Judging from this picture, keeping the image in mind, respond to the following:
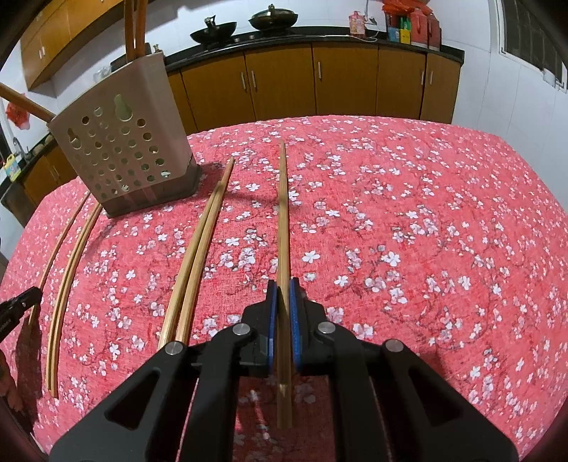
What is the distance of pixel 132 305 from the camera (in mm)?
130

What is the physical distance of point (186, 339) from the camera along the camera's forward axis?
0.113m

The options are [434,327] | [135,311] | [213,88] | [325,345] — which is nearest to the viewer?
[325,345]

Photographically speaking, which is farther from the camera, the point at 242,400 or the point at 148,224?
the point at 148,224

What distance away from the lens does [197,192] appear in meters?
0.207

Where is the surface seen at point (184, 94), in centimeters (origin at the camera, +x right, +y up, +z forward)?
(-58.8, 80.8, 101.8)

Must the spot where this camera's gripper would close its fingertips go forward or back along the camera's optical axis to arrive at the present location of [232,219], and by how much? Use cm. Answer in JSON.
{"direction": "forward", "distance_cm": 4.7}

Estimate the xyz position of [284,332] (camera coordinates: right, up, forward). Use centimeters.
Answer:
(0.0, -5.6, 11.1)

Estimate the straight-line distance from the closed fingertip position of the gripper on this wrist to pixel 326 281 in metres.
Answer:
0.026

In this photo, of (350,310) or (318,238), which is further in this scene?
(318,238)

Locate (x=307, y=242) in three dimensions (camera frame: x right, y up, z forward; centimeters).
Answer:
(1.7, -0.8, 15.3)

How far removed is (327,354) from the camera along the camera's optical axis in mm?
66

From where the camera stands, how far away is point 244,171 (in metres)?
0.221

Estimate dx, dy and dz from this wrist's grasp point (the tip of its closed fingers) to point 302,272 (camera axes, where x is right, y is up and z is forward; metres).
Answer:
(0.011, 0.010, 0.009)

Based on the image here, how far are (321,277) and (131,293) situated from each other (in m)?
0.144

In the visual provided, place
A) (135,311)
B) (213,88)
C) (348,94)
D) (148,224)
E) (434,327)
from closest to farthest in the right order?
(434,327) < (135,311) < (148,224) < (213,88) < (348,94)

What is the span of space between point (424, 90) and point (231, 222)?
1667mm

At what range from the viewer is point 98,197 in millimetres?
183

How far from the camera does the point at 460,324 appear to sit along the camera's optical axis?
0.096m

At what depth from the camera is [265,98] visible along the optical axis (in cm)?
112.7

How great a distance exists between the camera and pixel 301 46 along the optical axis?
2.904 ft

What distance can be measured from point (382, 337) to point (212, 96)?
136.7cm

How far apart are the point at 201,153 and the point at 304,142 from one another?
0.134 meters

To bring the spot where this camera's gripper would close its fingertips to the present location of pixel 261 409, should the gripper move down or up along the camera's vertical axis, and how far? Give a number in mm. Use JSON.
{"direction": "down", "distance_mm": 57}

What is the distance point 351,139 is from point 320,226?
0.503 ft

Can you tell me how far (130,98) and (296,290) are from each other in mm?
185
